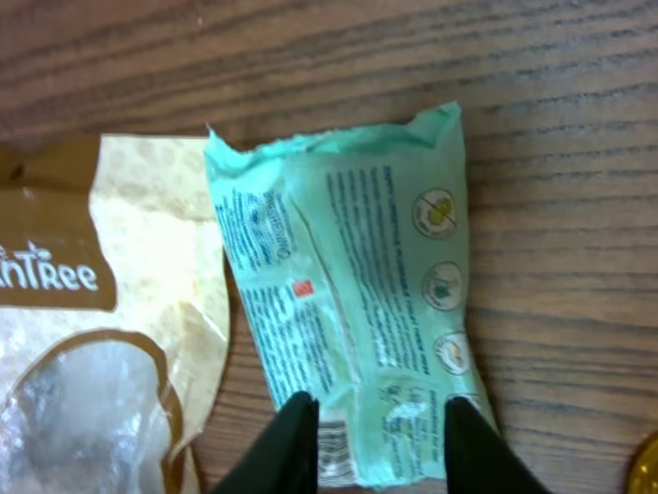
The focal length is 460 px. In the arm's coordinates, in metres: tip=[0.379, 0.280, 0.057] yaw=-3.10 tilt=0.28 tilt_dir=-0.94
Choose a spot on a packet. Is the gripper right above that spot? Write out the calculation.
Packet: pixel (346, 293)
Where the gripper would land: (413, 351)
Gap right in the picture ≈ -0.019 m
Gap up in the picture ≈ 0.016 m
Picture right, in the arm's axes = (cos(yaw), sin(yaw)) = (cos(-3.10), sin(-3.10)) = (-0.999, -0.042)
Picture up, in the arm's axes = (-sin(yaw), cos(yaw)) = (0.042, -0.999)
Move = gap right × picture right + gap up × picture up = -0.019 × (-0.999, -0.042) + 0.016 × (0.042, -0.999) = (0.020, -0.015) m
Target = tip + move = (0.379, 0.280) + (0.020, -0.015) = (0.399, 0.265) m
Distance to move = √(0.020² + (-0.015)²) = 0.025 m
Lined up (within 0.02 m)? 0.025 ≥ 0.02, so no
